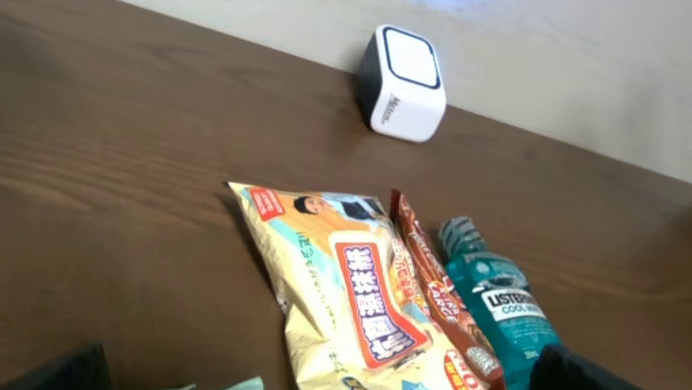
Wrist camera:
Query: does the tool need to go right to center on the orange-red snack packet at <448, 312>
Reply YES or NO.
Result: YES
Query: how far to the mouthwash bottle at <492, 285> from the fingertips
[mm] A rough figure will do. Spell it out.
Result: Two hundred seventy-four millimetres
